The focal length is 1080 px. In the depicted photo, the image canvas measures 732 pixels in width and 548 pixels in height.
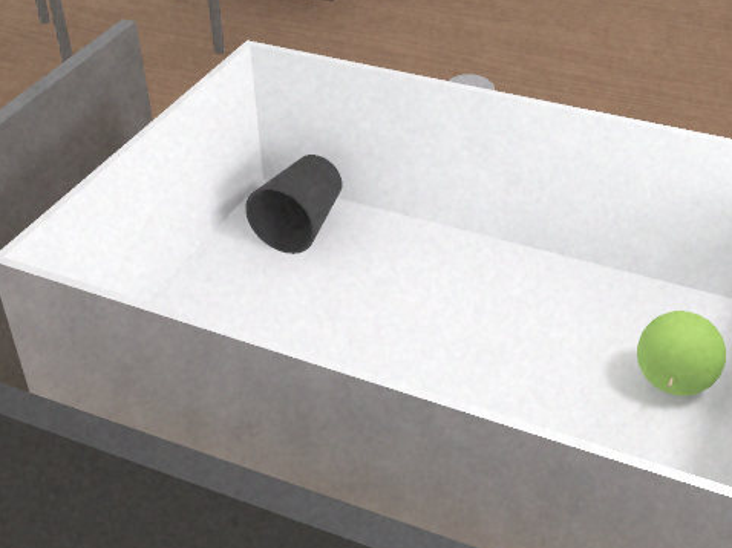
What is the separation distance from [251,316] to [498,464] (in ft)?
1.252

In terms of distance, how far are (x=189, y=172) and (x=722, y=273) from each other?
0.523m

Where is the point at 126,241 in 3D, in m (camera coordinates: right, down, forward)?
(-0.221, -0.030, 0.998)

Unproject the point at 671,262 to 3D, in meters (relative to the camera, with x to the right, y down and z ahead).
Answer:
(0.294, -0.011, 1.046)

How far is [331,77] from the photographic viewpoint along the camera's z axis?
109.2 cm

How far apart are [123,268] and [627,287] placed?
48.3cm

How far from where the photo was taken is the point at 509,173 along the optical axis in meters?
1.067

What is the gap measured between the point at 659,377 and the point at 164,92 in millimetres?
1937

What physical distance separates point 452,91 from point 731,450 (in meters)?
0.413

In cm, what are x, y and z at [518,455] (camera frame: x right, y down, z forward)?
(9.9, 11.8, 70.8)

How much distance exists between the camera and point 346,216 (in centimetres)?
115.9

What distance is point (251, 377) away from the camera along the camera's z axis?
0.784m

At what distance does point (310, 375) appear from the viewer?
75.4 cm

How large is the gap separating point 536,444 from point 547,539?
0.091 metres

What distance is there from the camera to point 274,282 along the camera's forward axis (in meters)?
1.076

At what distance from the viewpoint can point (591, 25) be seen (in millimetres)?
2846

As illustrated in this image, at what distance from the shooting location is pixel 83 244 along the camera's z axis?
938 millimetres

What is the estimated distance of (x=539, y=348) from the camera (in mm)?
994
